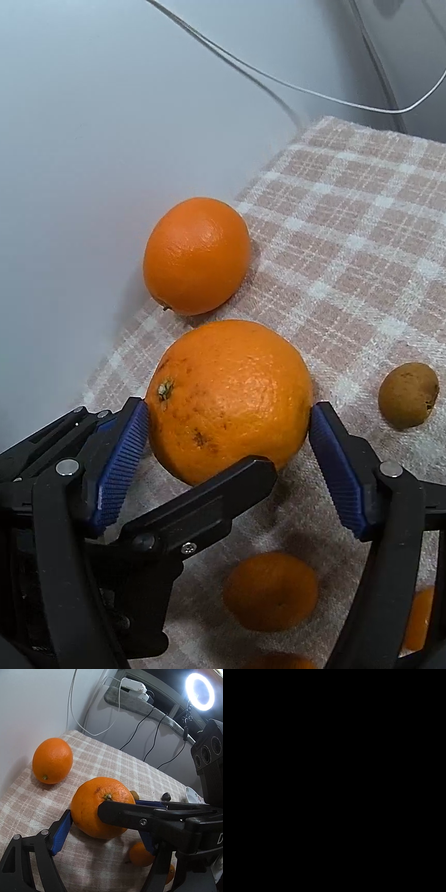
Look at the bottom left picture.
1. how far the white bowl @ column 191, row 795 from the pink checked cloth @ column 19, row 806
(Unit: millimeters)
The 3D distance between the white bowl @ column 191, row 795 and the pink checked cloth @ column 19, row 806 comes to 468mm.
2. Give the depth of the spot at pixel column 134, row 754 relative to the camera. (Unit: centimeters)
From the viewpoint of this photo, the spot at pixel column 134, row 754 is 52.1cm away.
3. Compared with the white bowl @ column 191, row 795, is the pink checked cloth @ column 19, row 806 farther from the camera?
no
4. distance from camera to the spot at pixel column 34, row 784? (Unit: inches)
Seen from the camera, the spot at pixel column 34, row 784 lies at a depth of 5.1in.
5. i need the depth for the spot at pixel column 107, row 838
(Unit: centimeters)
The range from the camera to the spot at pixel column 107, row 838 is 9.6cm.
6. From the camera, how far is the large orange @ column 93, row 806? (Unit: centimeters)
From where the picture was taken, the large orange @ column 93, row 806 is about 9.0cm away.
